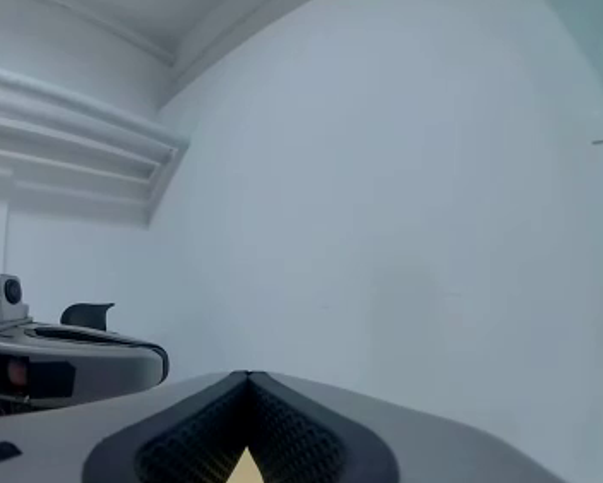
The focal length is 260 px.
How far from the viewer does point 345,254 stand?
0.950 metres

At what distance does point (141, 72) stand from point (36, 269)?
1.748m

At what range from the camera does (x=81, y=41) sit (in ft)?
4.053

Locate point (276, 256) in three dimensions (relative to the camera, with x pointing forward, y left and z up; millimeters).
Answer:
(1100, 105, -62)

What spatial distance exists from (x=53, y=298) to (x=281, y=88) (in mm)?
1739

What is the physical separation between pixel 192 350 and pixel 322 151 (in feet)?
4.148

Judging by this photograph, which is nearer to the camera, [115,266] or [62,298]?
[62,298]

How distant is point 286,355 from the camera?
1030 millimetres

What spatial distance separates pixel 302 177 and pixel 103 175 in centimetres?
142.8

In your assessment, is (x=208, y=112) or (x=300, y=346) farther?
(x=208, y=112)

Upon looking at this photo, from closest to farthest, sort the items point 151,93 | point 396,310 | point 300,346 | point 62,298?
point 396,310 < point 300,346 < point 62,298 < point 151,93

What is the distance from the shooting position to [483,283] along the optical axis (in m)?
0.718

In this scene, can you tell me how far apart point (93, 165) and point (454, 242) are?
203.1 cm

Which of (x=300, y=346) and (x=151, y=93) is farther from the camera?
(x=151, y=93)

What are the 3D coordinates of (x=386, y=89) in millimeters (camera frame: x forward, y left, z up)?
(902, -332, 567)

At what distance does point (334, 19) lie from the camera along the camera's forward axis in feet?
3.355

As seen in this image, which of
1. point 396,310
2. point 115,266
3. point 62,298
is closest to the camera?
point 396,310

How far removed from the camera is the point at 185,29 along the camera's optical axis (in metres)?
1.806

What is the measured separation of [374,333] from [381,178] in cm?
53.5

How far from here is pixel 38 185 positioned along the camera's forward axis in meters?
1.058

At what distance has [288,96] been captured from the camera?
3.694ft

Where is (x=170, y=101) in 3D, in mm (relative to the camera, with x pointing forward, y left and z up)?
(1683, 964, 1089)

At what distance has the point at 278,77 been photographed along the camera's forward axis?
1166 millimetres
